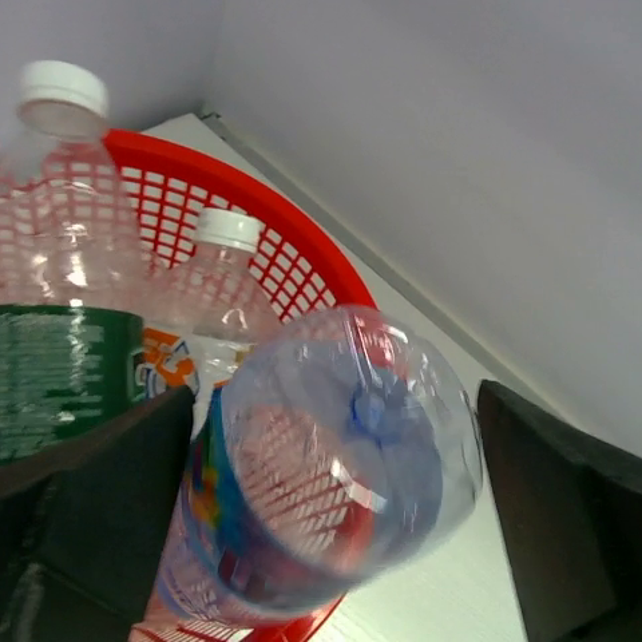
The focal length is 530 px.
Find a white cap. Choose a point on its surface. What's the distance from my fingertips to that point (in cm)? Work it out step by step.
Where the fingertips would meet: pixel (334, 393), depth ≈ 14.9 cm
White cap: pixel (226, 228), depth ≈ 24.9 cm
Ahead = object depth − fingertip depth = 24.9 − 14.9 = 10.0 cm
Right of the fingertips ≈ -5.4 cm
Down from the fingertips ≈ -6.5 cm
Straight-line distance = √(ahead² + right² + down²) = √(10.0² + (-5.4)² + (-6.5)²) = 13.1 cm
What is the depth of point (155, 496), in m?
0.120
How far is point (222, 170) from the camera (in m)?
0.280
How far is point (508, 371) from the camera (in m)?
0.611
